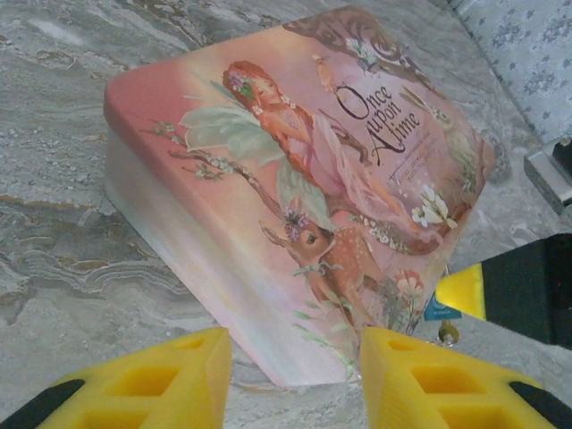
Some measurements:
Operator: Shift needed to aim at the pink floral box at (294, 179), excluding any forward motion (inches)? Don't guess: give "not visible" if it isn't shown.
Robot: left 0.0 in, then up 0.5 in
